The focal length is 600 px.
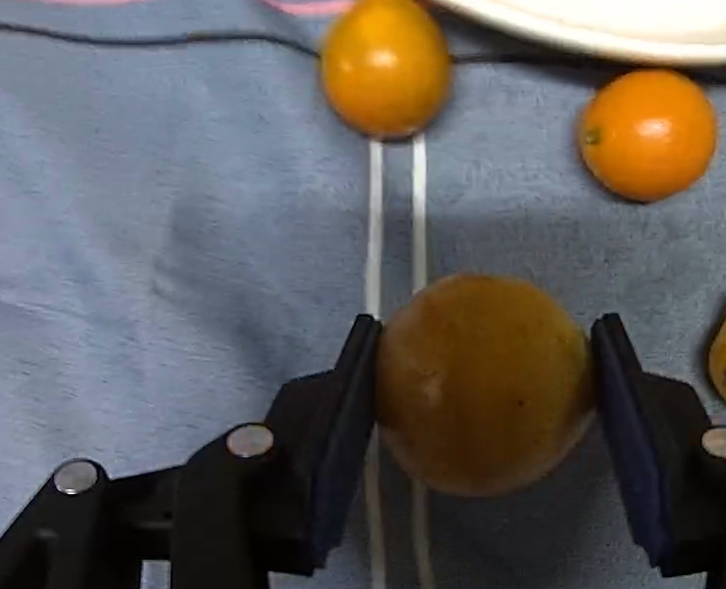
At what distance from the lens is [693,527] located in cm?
6.5

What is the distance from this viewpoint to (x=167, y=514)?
0.080 metres

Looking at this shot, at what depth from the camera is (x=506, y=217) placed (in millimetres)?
170

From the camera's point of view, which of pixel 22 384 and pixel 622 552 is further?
pixel 22 384

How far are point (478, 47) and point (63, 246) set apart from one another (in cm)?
14.8

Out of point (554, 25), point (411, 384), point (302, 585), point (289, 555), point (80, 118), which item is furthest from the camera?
point (80, 118)

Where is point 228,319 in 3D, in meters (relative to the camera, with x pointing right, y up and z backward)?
(-0.039, -0.008, -0.171)

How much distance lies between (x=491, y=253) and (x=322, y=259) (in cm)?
4.8

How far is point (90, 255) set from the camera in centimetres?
17.7

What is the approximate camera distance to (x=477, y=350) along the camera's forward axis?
102 millimetres

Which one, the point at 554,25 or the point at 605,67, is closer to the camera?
the point at 554,25

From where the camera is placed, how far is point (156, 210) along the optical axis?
177 millimetres

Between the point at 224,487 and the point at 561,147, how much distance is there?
140 mm

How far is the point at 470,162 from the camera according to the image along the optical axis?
173mm

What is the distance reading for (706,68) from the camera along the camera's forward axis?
165 millimetres

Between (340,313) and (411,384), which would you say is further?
(340,313)

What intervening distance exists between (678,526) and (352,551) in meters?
0.110

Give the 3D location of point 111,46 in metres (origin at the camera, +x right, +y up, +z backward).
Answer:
(-0.093, 0.081, -0.187)

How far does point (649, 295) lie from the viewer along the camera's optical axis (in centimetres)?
16.2

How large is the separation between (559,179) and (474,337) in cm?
8.6

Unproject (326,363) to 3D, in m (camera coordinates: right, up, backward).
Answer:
(-0.010, -0.019, -0.168)

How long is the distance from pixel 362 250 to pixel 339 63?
2.07 inches

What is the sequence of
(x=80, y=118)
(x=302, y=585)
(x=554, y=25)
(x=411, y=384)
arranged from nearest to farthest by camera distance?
(x=411, y=384) < (x=554, y=25) < (x=302, y=585) < (x=80, y=118)
